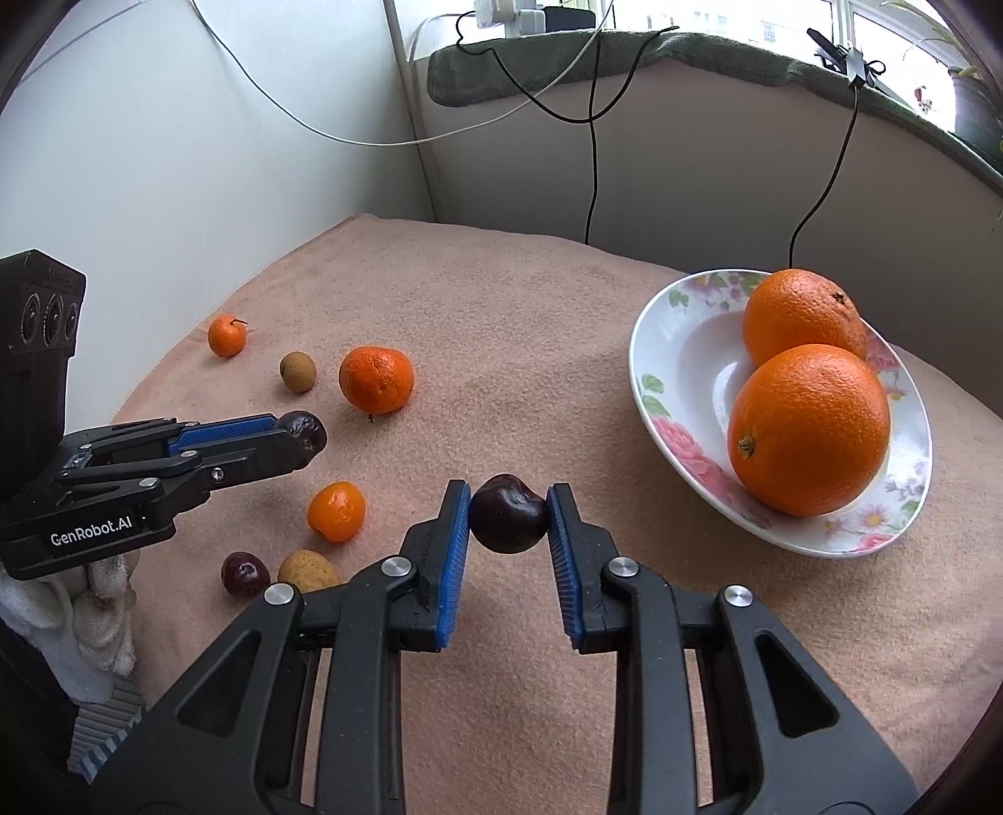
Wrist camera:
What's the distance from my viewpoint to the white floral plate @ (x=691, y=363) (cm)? 18
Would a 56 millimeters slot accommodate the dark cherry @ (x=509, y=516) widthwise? Yes
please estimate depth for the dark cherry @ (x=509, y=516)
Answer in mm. 107
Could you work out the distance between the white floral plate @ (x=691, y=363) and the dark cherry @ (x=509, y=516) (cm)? 13
